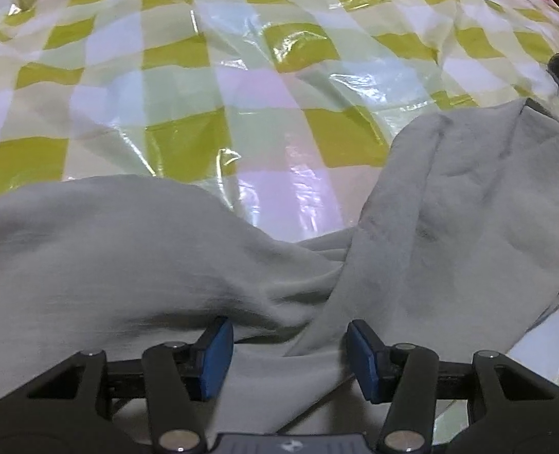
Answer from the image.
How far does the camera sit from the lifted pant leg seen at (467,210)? 18.2 cm
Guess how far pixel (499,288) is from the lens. 16.6 cm
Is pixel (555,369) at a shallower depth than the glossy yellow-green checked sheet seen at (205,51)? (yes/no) Yes
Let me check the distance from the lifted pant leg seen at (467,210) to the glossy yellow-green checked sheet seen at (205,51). 22.7 cm
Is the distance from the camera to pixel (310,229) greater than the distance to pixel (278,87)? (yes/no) No
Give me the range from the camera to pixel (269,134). 23.8 cm
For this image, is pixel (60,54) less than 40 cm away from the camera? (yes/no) Yes
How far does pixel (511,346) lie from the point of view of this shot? 15.6 cm
